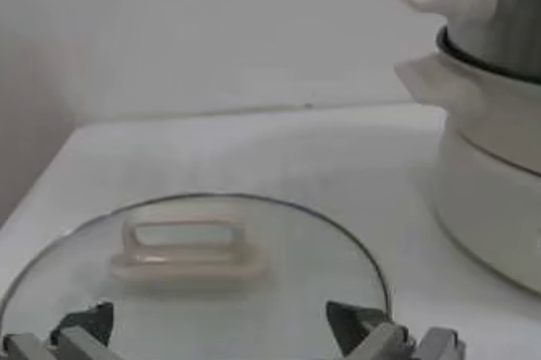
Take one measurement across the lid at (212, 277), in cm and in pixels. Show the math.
True size ≈ 28.6 cm
Opposite edges: (18, 277), (381, 277)
Apparent size = 381 − 18 = 363 px
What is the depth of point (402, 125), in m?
0.637
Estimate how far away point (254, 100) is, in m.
0.722
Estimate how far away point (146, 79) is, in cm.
72.2
